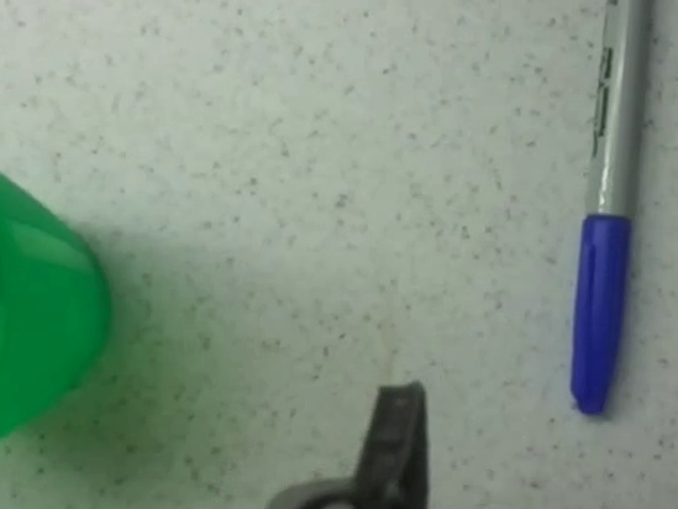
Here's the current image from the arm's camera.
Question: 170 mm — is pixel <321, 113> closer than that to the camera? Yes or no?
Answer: no

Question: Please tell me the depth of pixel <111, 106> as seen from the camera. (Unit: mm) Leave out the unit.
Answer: 256

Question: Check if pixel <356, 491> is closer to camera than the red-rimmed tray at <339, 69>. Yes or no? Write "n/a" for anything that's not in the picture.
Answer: n/a

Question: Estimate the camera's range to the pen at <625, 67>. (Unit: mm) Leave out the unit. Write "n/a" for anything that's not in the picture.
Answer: 233

